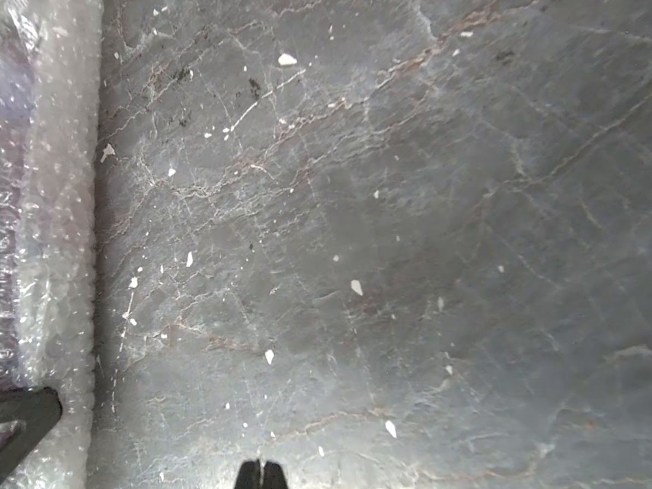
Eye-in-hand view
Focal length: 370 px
Estimate how far from the lens the bottle seen at [10, 170] is. Measure in cm.
16.2 cm
which one is more distant the surface at [195, 240] or the surface at [533, 370]
the surface at [195, 240]
How far is the surface at [543, 433] from where the picture was taken (cm)?
14.6 cm
So how far away from us is the surface at [357, 452] in this picture (cm)?
15.7 cm
